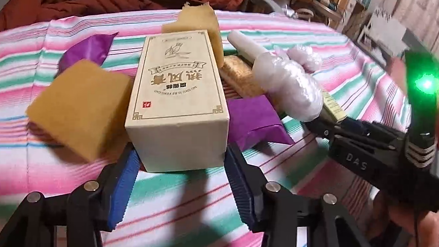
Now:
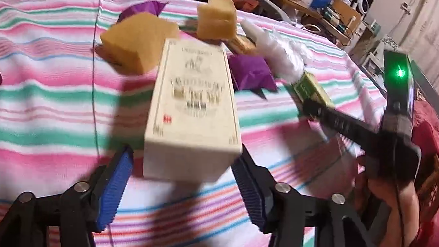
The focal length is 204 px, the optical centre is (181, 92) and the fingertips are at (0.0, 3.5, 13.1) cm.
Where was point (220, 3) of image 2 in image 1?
[195, 17]
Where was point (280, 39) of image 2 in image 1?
[285, 60]
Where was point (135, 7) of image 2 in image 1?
[76, 49]
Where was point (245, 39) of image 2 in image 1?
[236, 60]
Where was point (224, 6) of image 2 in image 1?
[201, 21]
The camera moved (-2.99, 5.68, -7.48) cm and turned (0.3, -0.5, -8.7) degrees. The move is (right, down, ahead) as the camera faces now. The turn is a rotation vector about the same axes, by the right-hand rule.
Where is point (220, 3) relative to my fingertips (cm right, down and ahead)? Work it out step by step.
In image 1: (195, 17)
Lens distortion: too large to triangulate
Estimated depth ≈ 27.7 cm
Right of the camera ≈ 5.8 cm
Down from the camera ≈ -13.1 cm
From the fingertips = (right, down, depth) − fingertips = (5.8, -13.1, 27.7) − (0.0, 3.5, 13.1) = (5.8, -16.6, 14.6) cm
Between the fingers? no
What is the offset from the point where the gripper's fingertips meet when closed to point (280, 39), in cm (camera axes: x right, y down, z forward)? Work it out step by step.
In image 1: (285, 60)
Lens distortion: too large to triangulate
Estimated depth ≈ 23.5 cm
Right of the camera ≈ 12.8 cm
Down from the camera ≈ -6.8 cm
From the fingertips = (right, down, depth) − fingertips = (12.8, -6.8, 23.5) − (0.0, 3.5, 13.1) = (12.8, -10.3, 10.4) cm
Between the fingers? no
